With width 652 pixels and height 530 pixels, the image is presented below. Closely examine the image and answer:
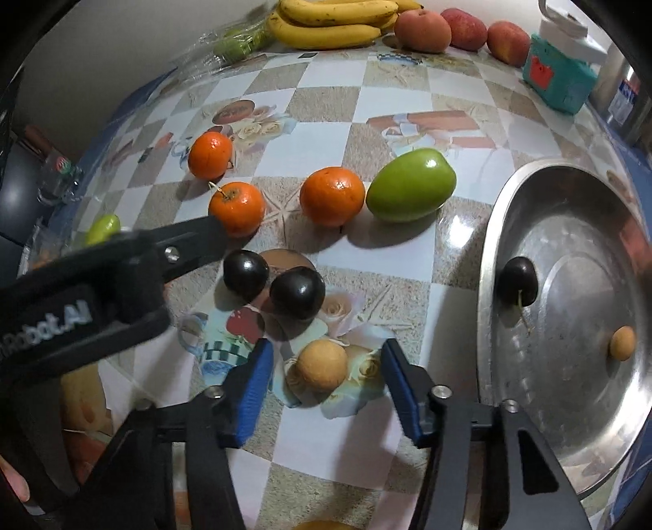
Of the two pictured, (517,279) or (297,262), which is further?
(297,262)

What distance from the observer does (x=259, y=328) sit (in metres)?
0.143

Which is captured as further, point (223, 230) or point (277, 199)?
point (277, 199)

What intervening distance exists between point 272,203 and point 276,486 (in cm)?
18.8

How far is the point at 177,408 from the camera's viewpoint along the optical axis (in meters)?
0.067

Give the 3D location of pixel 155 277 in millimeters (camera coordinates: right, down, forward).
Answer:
(-33, -1, 40)

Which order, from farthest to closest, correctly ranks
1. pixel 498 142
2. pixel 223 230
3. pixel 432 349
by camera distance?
1. pixel 498 142
2. pixel 432 349
3. pixel 223 230

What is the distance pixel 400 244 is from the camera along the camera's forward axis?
141mm

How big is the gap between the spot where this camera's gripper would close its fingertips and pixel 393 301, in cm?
4.4

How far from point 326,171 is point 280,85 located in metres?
0.178

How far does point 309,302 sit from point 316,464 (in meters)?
0.094

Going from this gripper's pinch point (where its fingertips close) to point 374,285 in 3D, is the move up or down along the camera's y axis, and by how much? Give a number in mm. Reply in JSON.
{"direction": "up", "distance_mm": 33}

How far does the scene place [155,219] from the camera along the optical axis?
191 mm

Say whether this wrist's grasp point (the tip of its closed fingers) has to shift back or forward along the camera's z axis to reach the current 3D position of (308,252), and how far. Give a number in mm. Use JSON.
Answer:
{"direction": "forward", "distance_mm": 21}

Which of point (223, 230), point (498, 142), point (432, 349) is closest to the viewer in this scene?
point (223, 230)

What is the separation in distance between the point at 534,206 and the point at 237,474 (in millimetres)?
261

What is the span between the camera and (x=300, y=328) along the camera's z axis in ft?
0.456

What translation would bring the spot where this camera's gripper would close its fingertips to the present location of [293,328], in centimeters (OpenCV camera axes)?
(-1.9, -0.9, 1.0)

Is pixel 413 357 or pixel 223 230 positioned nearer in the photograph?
pixel 223 230

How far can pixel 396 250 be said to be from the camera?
0.141 m

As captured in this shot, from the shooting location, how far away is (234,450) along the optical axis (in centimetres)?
12.4

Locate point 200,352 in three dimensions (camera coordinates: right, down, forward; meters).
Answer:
(-0.082, 0.047, 0.145)

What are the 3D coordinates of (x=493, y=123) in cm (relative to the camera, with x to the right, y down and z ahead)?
(14.9, -13.8, 15.0)

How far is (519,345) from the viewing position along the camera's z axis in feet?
0.362

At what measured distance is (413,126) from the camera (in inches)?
6.39

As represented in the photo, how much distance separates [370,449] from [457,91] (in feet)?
0.987

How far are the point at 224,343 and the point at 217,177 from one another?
0.136 meters
